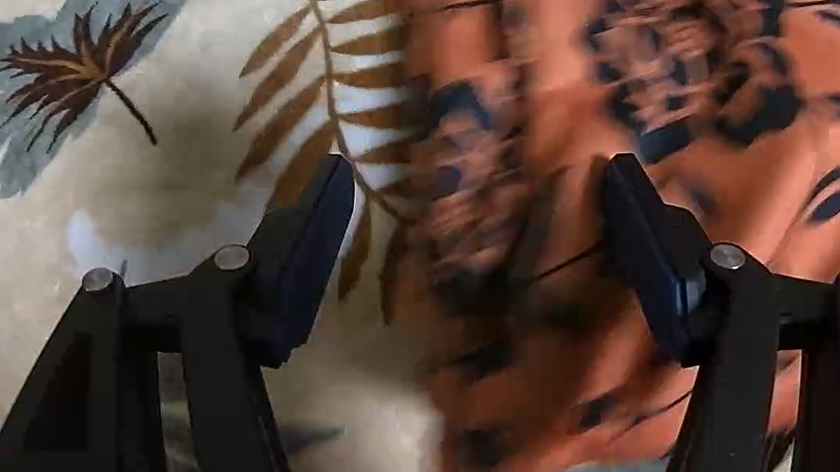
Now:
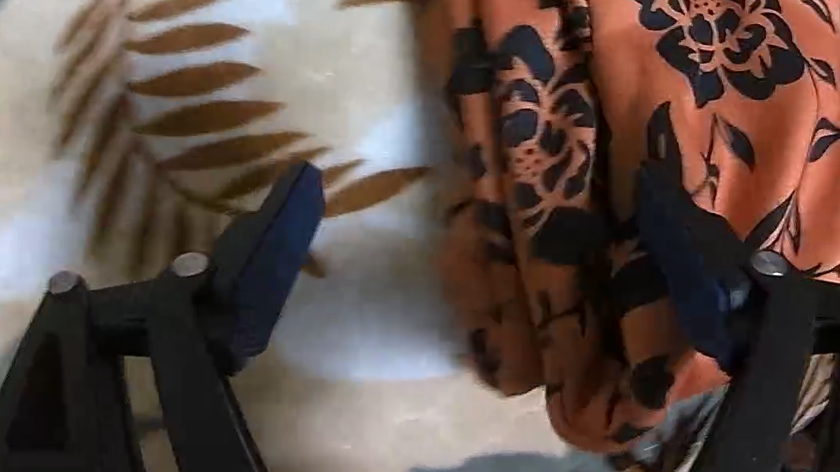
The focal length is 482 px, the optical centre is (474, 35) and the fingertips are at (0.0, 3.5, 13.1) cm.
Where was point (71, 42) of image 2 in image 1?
[260, 67]
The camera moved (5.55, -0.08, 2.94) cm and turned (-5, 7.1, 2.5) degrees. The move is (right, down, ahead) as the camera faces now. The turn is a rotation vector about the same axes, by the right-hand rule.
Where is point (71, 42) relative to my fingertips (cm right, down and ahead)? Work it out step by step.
Same point in image 1: (260, 67)
Lens distortion: too large to triangulate
Estimated depth: about 15.6 cm
Right of the camera: about -17.6 cm
Down from the camera: about 0.3 cm
From the fingertips = (right, down, depth) - fingertips = (-17.6, 0.3, 15.6) - (0.0, 3.5, 13.1) = (-17.6, -3.2, 2.5) cm
If I closed now, would that point be between the fingertips? no
